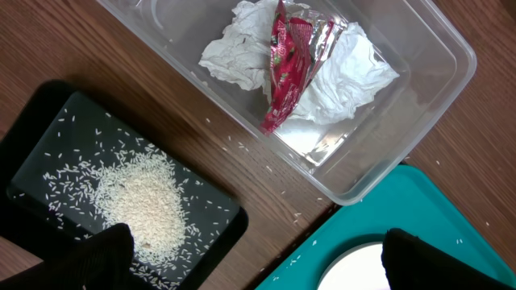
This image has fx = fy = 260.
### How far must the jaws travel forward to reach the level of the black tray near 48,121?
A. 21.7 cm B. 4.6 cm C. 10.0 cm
A

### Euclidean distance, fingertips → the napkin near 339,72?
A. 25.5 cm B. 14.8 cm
A

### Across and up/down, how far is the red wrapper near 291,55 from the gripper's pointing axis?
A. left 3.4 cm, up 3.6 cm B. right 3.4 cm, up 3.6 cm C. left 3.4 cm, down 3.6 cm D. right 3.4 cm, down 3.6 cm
B

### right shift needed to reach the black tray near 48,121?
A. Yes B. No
B

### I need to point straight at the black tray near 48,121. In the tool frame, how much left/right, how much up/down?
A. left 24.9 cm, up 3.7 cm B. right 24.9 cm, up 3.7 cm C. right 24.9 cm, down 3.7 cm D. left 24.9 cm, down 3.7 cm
D

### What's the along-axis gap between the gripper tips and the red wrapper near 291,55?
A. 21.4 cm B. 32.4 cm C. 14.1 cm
A

